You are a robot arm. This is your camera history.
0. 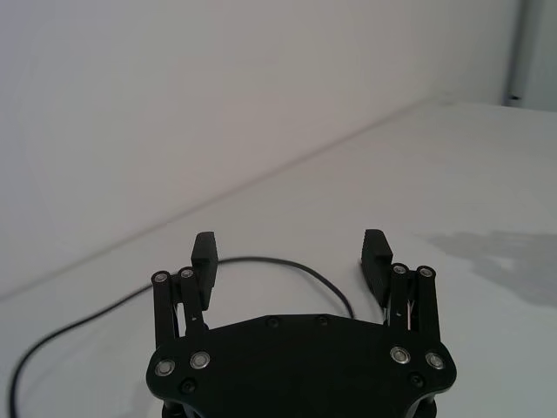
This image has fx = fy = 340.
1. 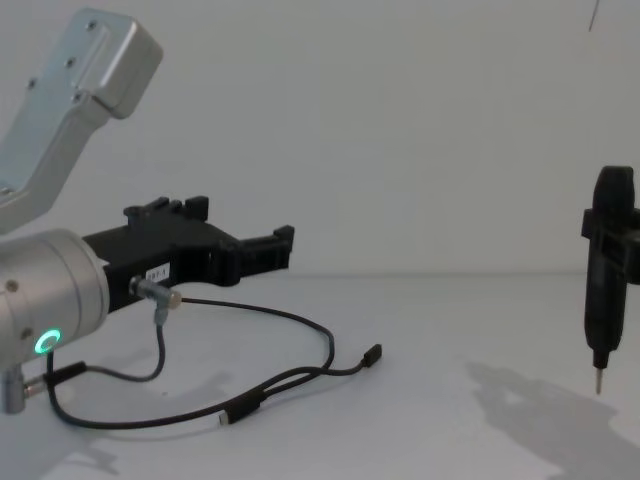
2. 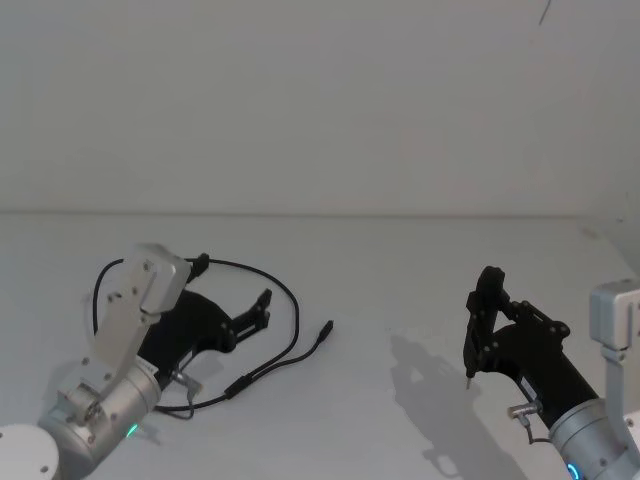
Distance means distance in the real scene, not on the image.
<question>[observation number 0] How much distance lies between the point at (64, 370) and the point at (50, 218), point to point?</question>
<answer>About 18.2 cm</answer>
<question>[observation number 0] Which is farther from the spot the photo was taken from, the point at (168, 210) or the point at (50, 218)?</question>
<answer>The point at (168, 210)</answer>
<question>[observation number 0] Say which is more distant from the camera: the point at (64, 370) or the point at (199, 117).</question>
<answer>The point at (199, 117)</answer>
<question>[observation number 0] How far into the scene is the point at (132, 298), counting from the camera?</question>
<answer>About 37.6 cm</answer>
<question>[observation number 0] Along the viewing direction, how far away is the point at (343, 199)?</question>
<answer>About 45.6 cm</answer>
